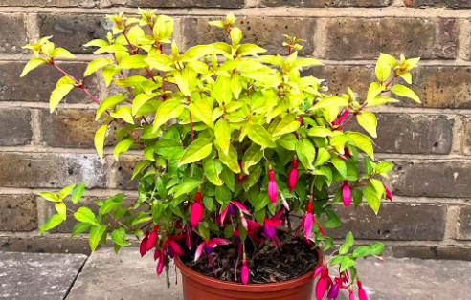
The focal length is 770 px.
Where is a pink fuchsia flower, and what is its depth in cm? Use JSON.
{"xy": [308, 223], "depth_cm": 100.1}
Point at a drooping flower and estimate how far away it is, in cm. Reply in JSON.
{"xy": [196, 210], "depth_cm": 98.4}
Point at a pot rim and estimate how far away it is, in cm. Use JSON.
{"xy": [247, 287], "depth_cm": 103.7}
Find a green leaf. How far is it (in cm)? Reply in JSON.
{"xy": [223, 135], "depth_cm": 93.1}
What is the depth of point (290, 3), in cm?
133.9
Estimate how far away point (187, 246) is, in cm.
113.9
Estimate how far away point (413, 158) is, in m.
1.398
